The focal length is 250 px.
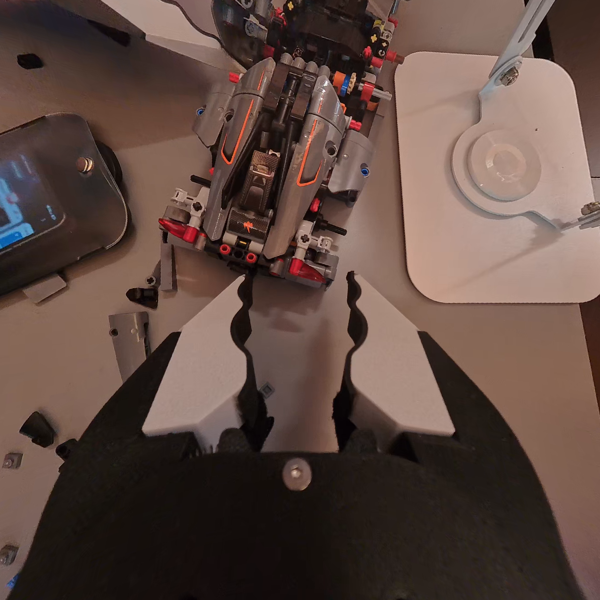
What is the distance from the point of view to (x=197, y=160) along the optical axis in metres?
0.20

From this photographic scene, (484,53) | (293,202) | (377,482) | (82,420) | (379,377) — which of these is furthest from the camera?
(484,53)

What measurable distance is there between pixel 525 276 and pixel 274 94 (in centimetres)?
22.7

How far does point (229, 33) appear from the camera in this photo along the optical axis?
166 mm

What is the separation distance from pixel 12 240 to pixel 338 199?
22.6cm

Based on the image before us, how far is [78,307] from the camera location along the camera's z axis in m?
0.18

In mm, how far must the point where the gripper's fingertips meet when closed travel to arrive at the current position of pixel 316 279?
10

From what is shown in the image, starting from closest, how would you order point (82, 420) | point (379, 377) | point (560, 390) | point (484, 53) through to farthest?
point (379, 377) → point (82, 420) → point (560, 390) → point (484, 53)

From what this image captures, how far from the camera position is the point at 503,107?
0.22 m

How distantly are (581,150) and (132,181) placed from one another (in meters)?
0.38

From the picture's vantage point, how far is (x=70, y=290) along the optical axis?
18.2 cm

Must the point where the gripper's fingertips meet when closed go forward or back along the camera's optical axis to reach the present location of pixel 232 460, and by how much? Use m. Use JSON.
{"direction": "back", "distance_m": 0.101}

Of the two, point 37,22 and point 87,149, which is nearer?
point 87,149

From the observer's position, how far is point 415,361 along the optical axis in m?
0.08

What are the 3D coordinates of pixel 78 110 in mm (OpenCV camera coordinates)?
(-177, -151, 201)

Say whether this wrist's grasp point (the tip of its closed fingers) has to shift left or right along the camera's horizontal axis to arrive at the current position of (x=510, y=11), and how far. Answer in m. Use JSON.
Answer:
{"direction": "right", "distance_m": 0.202}

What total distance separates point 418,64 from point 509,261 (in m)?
0.19

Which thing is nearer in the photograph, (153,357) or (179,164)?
(153,357)

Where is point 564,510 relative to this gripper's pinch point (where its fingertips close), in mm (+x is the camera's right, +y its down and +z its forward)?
(190, 167, 29)

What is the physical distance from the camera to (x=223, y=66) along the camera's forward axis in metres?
0.18

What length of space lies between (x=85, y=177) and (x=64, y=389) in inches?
5.79

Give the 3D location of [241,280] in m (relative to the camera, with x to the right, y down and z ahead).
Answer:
(-0.028, -0.009, 0.120)

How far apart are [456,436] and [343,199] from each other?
0.18 meters

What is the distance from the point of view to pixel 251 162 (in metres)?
0.14

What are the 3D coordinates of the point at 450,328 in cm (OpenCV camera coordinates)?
(11.7, 2.2, 19.6)

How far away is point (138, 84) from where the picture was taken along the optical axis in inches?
8.17
